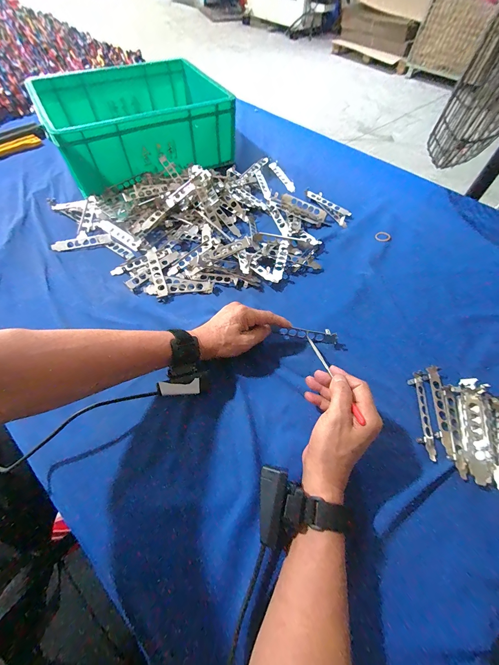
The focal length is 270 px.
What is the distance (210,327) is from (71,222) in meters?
0.452

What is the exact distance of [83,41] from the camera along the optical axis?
47.98 inches

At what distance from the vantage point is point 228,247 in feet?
1.706

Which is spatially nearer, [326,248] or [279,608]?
[279,608]

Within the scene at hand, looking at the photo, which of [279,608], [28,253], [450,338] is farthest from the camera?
[28,253]

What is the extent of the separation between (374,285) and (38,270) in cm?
64.8

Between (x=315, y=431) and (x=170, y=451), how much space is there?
195 millimetres

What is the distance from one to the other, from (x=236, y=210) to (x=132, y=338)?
42.7 cm

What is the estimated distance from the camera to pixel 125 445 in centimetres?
35.6

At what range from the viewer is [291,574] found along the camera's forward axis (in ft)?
0.824

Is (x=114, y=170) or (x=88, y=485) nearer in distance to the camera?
(x=88, y=485)

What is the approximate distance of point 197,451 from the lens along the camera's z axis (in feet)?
1.170

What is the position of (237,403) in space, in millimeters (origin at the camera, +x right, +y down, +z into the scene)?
(-18, 102, 385)

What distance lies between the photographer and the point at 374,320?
478mm

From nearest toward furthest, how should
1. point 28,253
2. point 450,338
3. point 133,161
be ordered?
point 450,338, point 28,253, point 133,161

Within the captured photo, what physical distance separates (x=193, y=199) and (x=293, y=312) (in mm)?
352

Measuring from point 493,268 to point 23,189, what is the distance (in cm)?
109.7

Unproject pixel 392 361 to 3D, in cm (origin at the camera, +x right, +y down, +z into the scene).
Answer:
(22.9, 4.6, 42.9)

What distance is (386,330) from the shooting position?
0.464 meters

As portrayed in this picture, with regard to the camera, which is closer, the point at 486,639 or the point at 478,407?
the point at 486,639

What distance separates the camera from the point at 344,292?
0.508 meters

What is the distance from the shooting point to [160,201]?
0.588 metres

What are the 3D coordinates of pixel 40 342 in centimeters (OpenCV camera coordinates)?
(-19.4, 0.9, 24.8)
